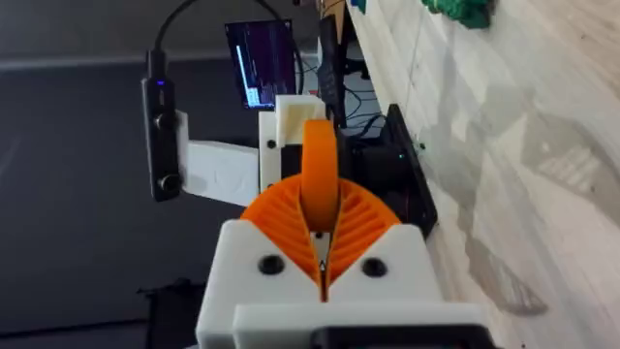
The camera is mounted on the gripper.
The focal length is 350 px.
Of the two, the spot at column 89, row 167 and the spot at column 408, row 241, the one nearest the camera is the spot at column 408, row 241.
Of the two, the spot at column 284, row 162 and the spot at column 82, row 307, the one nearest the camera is the spot at column 284, row 162.
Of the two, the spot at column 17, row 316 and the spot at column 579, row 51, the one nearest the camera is the spot at column 579, row 51.
